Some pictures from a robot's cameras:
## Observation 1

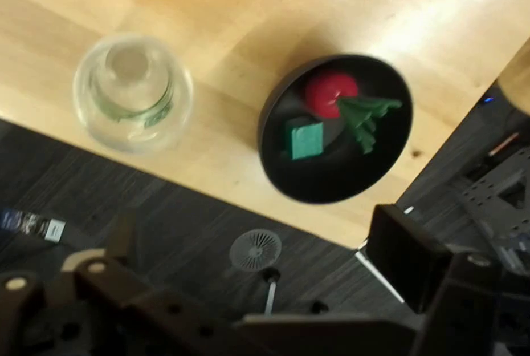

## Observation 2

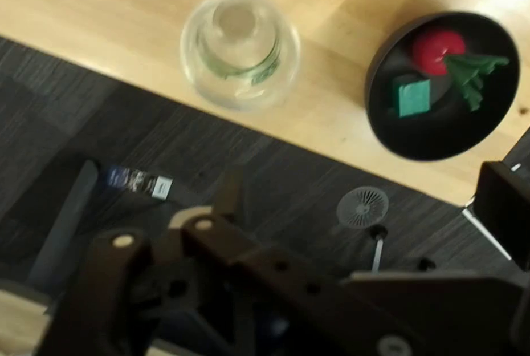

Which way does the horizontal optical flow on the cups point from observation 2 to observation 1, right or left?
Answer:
left
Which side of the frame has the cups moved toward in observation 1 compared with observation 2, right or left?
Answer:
left
